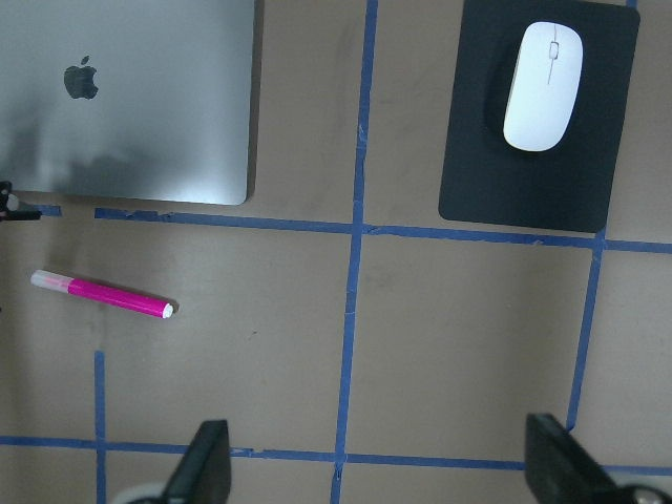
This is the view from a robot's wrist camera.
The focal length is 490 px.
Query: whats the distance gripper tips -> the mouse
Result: 38.2 cm.
